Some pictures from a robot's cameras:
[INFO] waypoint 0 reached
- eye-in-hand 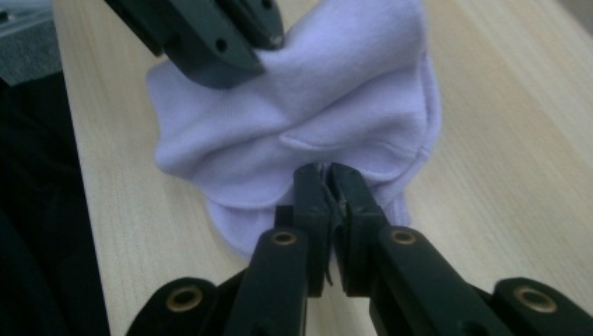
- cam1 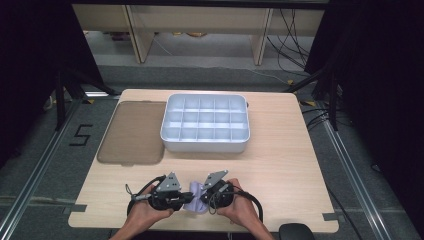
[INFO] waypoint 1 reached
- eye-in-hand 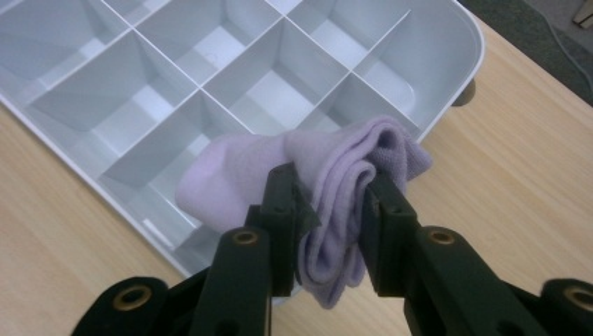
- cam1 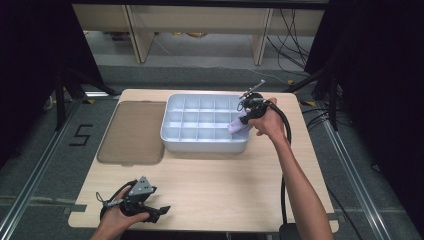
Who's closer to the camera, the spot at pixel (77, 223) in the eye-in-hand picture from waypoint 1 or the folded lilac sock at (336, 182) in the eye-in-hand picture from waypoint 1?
the folded lilac sock at (336, 182) in the eye-in-hand picture from waypoint 1
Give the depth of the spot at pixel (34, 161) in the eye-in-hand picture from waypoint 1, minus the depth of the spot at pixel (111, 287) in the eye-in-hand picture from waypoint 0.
10.9 cm
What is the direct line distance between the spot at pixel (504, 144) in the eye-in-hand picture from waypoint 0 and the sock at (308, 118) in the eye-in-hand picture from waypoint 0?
about 9.2 cm
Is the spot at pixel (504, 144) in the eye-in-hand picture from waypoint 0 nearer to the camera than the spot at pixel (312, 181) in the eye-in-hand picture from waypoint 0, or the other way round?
the spot at pixel (312, 181) in the eye-in-hand picture from waypoint 0
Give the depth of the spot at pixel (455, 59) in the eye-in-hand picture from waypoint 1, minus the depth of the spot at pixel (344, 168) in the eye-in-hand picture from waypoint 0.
13.5 cm
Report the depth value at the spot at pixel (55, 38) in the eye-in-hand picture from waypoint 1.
about 22.4 cm
